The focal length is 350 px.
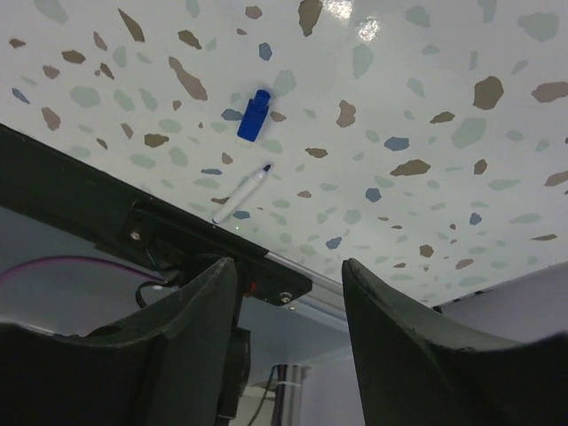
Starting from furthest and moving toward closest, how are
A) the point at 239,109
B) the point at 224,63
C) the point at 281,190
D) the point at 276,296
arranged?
the point at 276,296
the point at 281,190
the point at 239,109
the point at 224,63

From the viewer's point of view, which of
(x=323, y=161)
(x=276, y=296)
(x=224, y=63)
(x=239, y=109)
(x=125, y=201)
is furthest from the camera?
(x=276, y=296)

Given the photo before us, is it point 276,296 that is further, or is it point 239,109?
point 276,296

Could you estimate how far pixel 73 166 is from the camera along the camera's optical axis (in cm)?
28.0

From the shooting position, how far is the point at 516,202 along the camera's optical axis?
0.261 metres

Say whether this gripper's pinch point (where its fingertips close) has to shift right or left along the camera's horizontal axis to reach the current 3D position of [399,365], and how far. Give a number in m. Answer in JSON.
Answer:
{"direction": "right", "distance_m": 0.023}

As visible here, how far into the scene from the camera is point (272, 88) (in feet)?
0.685

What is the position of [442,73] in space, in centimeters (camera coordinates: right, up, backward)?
(8.3, 8.0, -19.0)

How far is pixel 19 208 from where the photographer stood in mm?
328

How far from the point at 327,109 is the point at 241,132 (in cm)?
5.6

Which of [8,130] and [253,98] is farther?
[8,130]

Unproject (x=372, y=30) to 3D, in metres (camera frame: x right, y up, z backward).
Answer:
(0.041, 0.096, -0.176)

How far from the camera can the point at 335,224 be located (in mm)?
306

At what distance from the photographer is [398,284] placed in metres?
0.374

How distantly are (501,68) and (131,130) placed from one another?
23.4cm

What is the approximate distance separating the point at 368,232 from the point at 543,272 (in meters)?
0.200

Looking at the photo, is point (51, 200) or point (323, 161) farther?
point (51, 200)

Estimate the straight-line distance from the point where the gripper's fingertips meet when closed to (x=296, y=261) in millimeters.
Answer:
212

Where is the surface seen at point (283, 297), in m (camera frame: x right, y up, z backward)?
(-0.009, -0.092, -0.404)

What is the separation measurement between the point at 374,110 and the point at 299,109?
4.6 cm

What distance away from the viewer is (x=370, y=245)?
324 mm

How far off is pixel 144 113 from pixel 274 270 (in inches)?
7.83

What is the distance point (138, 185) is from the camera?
0.292 metres

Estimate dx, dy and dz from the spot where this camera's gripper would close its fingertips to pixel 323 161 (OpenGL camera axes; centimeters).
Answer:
(2.4, 5.9, -10.0)

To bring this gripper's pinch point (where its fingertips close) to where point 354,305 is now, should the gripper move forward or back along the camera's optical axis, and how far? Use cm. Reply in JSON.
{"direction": "back", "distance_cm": 3.4}

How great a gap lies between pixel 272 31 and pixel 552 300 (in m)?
0.369

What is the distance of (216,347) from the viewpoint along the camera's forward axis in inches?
4.31
